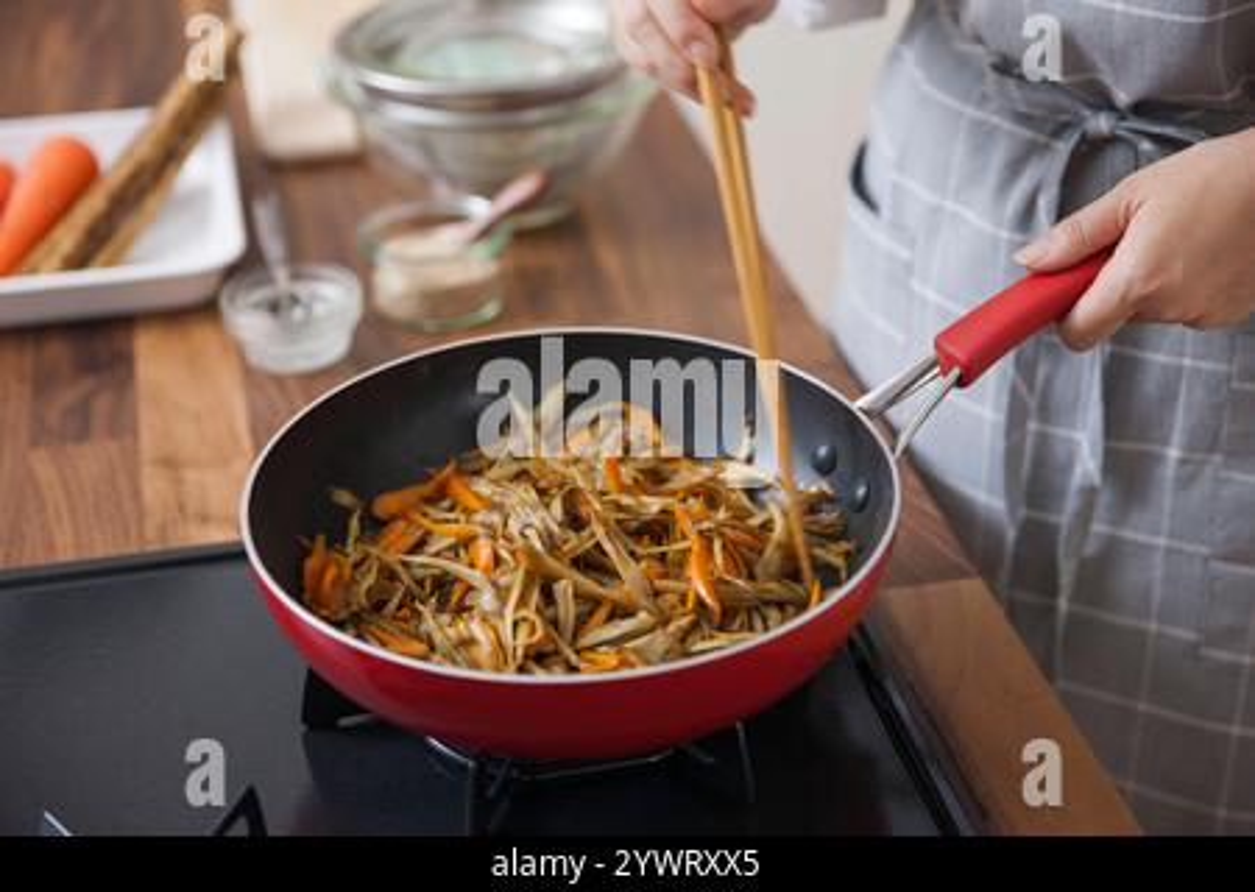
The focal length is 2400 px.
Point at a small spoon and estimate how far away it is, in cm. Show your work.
Location: (277, 255)
Edges: (263, 196), (291, 316)
Apparent size = sqrt((291 - 263)**2 + (316 - 196)**2) = 123 px
Real size ~ 6.8 cm
Depth = focal length * real size / apparent size = 2400 * 6.8 / 123 = 132.7 cm
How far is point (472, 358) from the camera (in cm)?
108.5
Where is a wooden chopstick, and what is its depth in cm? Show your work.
Location: (754, 277)
Edges: (720, 37), (810, 589)
Apparent size = sqrt((810 - 720)**2 + (589 - 37)**2) = 559 px
Real size ~ 22.7 cm
Depth = focal length * real size / apparent size = 2400 * 22.7 / 559 = 97.5 cm
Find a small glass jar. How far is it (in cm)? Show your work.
Location: (433, 266)
Edges: (358, 232), (500, 294)
Apparent size = sqrt((500 - 358)**2 + (294 - 232)**2) = 155 px
Real size ~ 8.4 cm
Depth = focal length * real size / apparent size = 2400 * 8.4 / 155 = 130.1 cm
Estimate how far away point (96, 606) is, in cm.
104.9
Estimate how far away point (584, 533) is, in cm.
99.7
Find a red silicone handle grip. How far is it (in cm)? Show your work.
Location: (1010, 319)
Edges: (938, 363), (1108, 255)
Apparent size = sqrt((1108 - 938)**2 + (363 - 255)**2) = 201 px
Real size ~ 8.4 cm
Depth = focal length * real size / apparent size = 2400 * 8.4 / 201 = 100.3 cm
